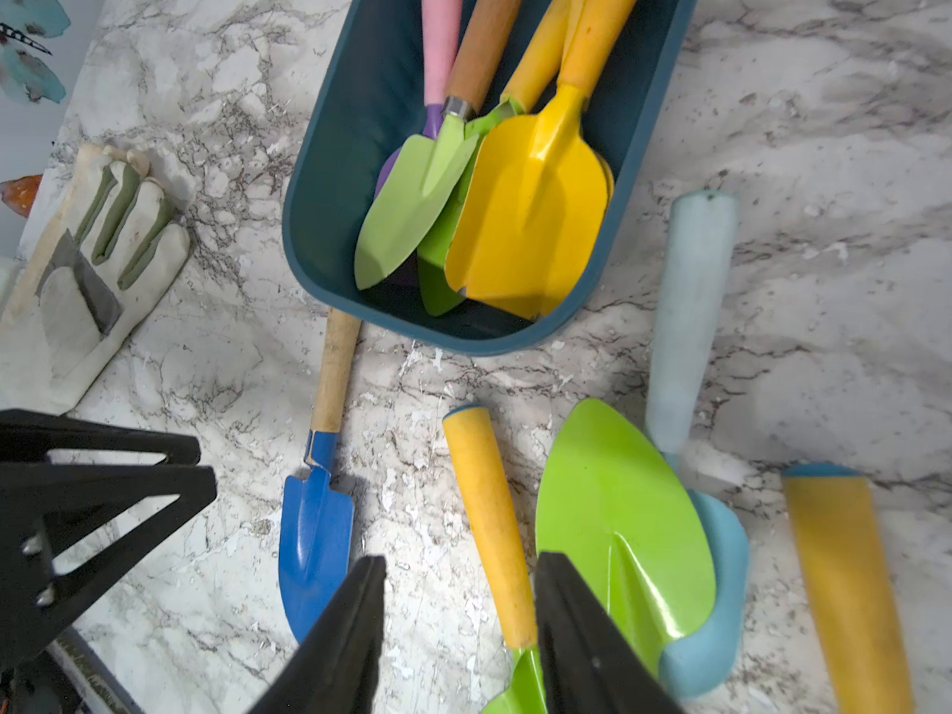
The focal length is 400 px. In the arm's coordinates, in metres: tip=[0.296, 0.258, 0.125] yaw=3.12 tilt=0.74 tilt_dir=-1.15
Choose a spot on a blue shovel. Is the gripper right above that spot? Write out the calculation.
Blue shovel: pixel (314, 509)
Where the gripper would land: (536, 506)
Error right in the picture ≈ -0.133 m
Error up in the picture ≈ -0.009 m
Picture right, in the arm's axes = (cos(yaw), sin(yaw)) = (cos(3.12), sin(3.12)) = (-1.000, 0.022)
Picture up, in the arm's axes = (-sin(yaw), cos(yaw)) = (-0.022, -1.000)
Move = error right × picture right + error up × picture up = -0.133 × (-1.000, 0.022) + (-0.009) × (-0.022, -1.000) = (0.133, 0.006) m
Goal = tip + move = (0.296, 0.258) + (0.133, 0.006) = (0.429, 0.264) m
Length of the move = √(0.133² + 0.006²) = 0.133 m
Lined up (within 0.02 m)? 0.133 ≥ 0.02, so no
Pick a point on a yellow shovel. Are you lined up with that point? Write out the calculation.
Yellow shovel: pixel (540, 184)
Where the gripper would land: (536, 506)
Error right in the picture ≈ 0.012 m
Error up in the picture ≈ 0.147 m
Picture right, in the arm's axes = (cos(yaw), sin(yaw)) = (cos(3.12), sin(3.12)) = (-1.000, 0.022)
Picture up, in the arm's axes = (-sin(yaw), cos(yaw)) = (-0.022, -1.000)
Move = error right × picture right + error up × picture up = 0.012 × (-1.000, 0.022) + 0.147 × (-0.022, -1.000) = (-0.015, -0.147) m
Goal = tip + move = (0.296, 0.258) + (-0.015, -0.147) = (0.281, 0.111) m
Length of the move = √((-0.015)² + (-0.147)²) = 0.148 m
Lined up (within 0.02 m)? 0.148 ≥ 0.02, so no
